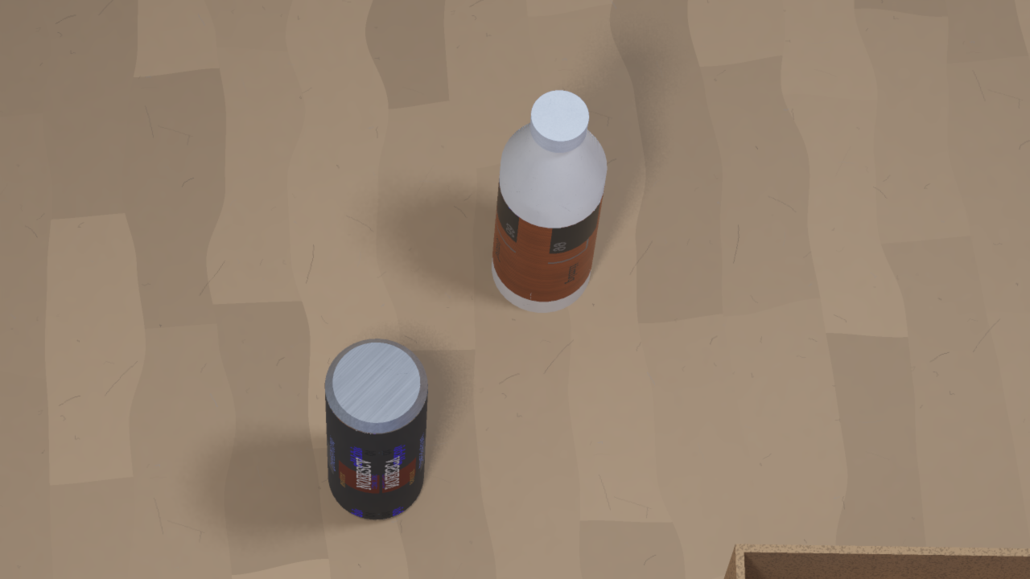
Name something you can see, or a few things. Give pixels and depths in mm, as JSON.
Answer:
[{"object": "bottle", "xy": [548, 206], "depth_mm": 1536}]

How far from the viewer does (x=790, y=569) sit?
1543 millimetres

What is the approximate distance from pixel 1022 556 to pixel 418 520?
32.9 centimetres

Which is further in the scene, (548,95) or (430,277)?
(430,277)

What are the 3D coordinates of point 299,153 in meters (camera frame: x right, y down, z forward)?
(-0.126, -0.080, 1.691)

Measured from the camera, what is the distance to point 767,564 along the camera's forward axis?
153.6 cm

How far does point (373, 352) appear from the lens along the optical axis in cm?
149.3

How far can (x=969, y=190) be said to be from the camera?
5.578 ft

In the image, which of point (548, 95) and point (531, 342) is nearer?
point (548, 95)

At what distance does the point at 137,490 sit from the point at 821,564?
37.7cm

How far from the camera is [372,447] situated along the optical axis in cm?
149.5

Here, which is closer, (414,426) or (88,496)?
(414,426)

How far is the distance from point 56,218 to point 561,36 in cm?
31.9

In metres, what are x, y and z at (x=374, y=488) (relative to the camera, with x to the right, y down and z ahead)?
(-0.075, 0.106, 1.548)

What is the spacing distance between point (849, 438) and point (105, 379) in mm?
419

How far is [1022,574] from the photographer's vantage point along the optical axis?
1550mm

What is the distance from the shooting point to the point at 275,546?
5.206ft

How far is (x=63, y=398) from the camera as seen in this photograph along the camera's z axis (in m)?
1.62
